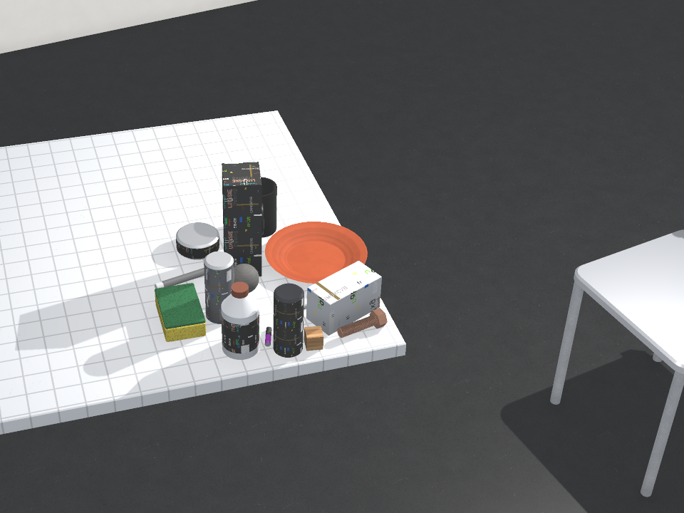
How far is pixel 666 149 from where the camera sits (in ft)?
14.544

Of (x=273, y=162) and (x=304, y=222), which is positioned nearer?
(x=304, y=222)

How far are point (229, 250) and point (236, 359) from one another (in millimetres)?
241

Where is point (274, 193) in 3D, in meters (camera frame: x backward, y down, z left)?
(-2.360, -0.125, 0.133)

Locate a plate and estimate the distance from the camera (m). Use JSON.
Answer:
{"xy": [313, 251], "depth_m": 2.370}

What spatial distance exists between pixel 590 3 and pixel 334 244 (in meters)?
3.408

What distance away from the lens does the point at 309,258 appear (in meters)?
2.351

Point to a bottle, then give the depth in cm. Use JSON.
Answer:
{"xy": [240, 323], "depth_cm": 206.4}

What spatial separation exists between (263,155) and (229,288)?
575mm

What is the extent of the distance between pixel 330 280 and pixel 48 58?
2.971m

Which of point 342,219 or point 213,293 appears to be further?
point 342,219

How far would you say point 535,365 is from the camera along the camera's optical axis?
11.364 ft

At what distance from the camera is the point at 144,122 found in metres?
4.438

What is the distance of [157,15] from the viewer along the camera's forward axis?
507.8 centimetres

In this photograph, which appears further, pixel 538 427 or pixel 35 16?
pixel 35 16

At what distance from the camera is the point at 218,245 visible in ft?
7.718

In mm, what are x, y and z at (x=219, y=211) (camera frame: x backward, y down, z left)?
(-2471, -94, 254)

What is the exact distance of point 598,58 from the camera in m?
4.989

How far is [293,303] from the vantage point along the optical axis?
2.046m
